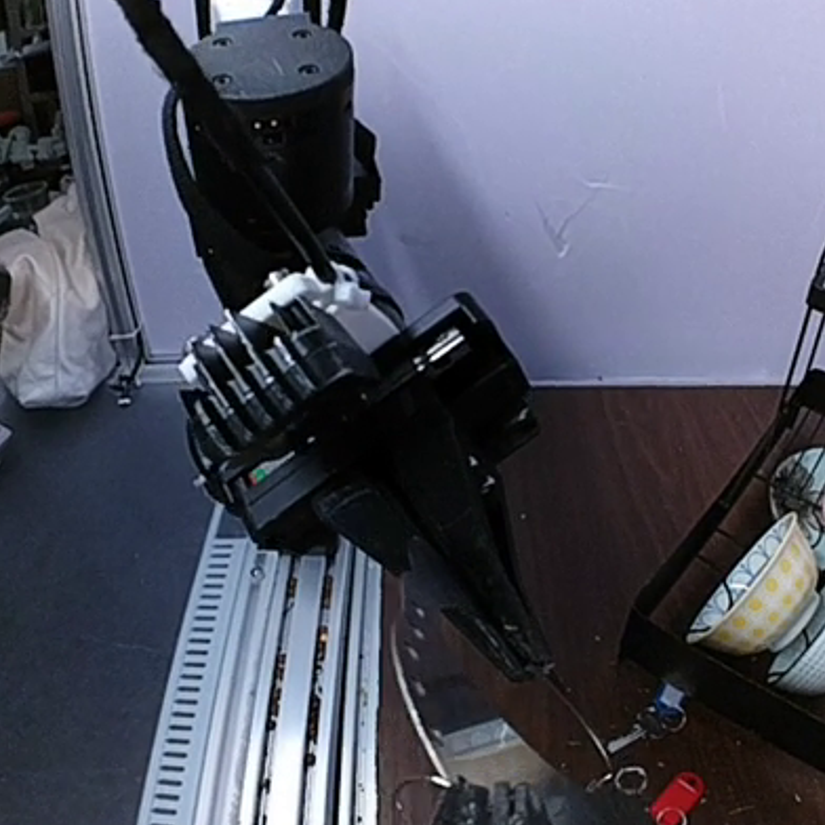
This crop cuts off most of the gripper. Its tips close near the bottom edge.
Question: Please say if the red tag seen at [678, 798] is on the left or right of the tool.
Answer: right

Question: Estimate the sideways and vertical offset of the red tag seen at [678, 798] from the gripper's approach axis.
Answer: 12.9 centimeters to the right, 30.3 centimeters down

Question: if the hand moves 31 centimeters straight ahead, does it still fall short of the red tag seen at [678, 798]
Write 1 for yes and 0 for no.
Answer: 0

